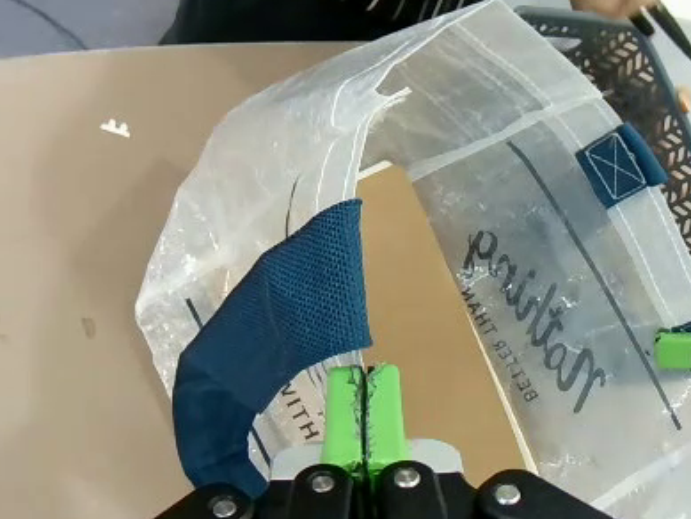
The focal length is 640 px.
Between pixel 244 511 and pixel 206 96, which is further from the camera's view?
pixel 206 96

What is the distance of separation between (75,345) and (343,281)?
0.288m

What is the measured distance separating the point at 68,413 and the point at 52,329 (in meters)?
0.051

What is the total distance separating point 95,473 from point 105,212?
165 mm

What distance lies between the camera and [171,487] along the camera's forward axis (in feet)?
1.202

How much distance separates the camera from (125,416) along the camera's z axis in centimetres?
36.8

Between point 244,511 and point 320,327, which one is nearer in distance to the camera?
point 244,511

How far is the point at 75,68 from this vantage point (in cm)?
42.1

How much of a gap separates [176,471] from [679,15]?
3.570 ft

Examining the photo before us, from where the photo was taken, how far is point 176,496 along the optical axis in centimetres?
36.6

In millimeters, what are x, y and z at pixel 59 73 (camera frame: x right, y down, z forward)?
(-205, -130, 413)

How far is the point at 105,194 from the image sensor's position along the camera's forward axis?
406 millimetres

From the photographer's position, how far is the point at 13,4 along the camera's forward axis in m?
1.344

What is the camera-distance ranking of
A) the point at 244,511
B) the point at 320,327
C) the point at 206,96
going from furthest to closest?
the point at 206,96 > the point at 320,327 > the point at 244,511

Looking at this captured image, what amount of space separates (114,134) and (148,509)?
0.247 metres

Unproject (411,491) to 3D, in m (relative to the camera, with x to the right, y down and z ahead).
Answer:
(0.011, 0.039, 0.103)

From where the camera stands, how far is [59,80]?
1.349ft

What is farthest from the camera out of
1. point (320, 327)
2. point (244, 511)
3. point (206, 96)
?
point (206, 96)

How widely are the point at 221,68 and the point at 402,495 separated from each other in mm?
437

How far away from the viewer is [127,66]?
442 mm

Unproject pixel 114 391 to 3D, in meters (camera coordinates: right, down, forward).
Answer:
(-0.142, 0.080, 0.370)

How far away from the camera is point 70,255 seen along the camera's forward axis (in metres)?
0.383
